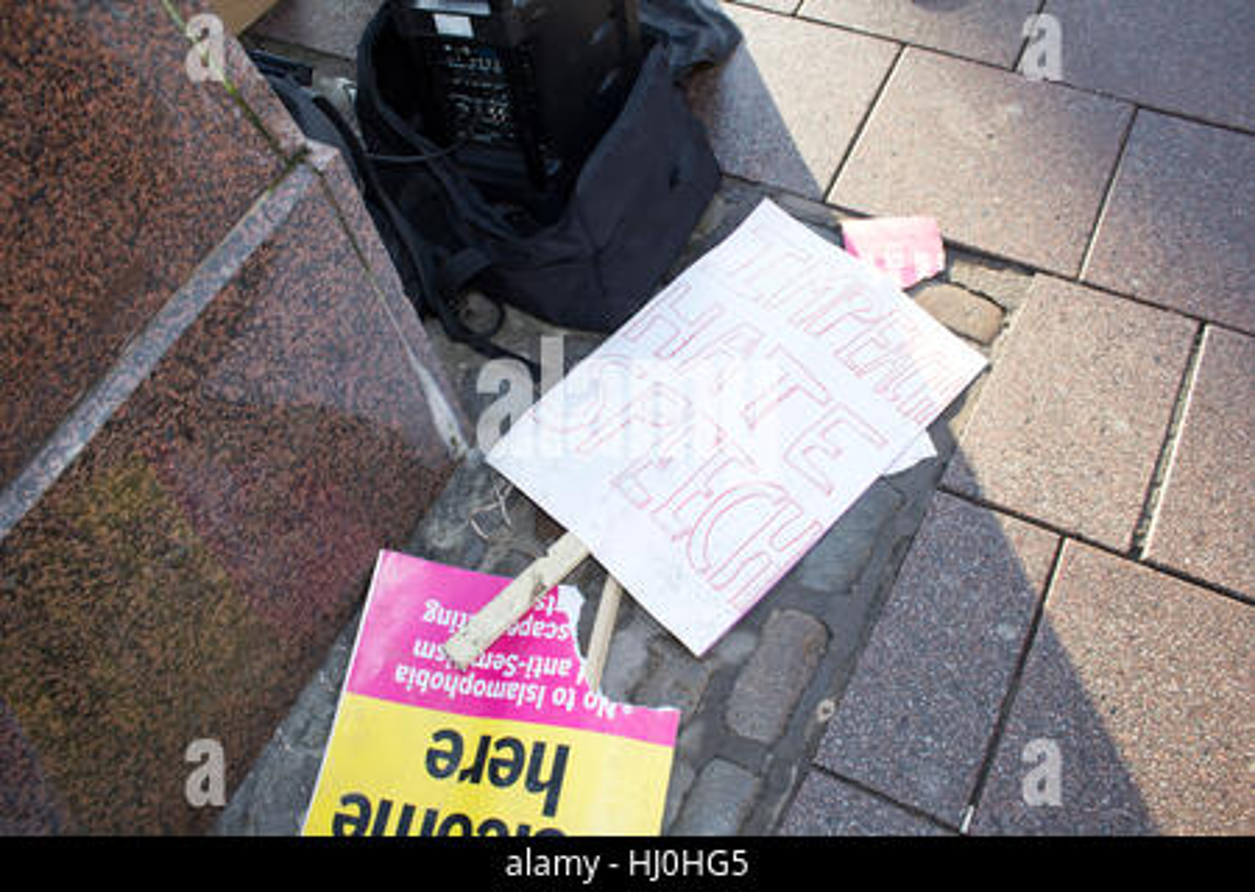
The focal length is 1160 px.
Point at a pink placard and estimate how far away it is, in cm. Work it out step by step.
Pixel: (500, 670)
Endpoints: (366, 611), (676, 726)
Size in the image = sqrt((676 - 366)^2 + (726 - 611)^2) = 331 px
Physical size ≈ 44.3 cm
Distance = focal length * physical size / size in the image = 1160 * 44.3 / 331 = 155.3 cm
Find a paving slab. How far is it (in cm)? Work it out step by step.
Pixel: (941, 659)
Endpoints: (888, 795), (997, 514)
Size in the image = sqrt((997 - 888)^2 + (795 - 514)^2) = 301 px
Physical size ≈ 40.5 cm
Distance = focal length * physical size / size in the image = 1160 * 40.5 / 301 = 156.1 cm
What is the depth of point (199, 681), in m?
1.375
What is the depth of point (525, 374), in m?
1.812
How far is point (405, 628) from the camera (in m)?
1.575
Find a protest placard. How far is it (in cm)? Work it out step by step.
Pixel: (734, 419)
Endpoints: (578, 536), (902, 296)
Size in the image = sqrt((902 - 578)^2 + (536 - 296)^2) = 403 px
Physical size ≈ 59.7 cm
Distance = focal length * physical size / size in the image = 1160 * 59.7 / 403 = 171.8 cm
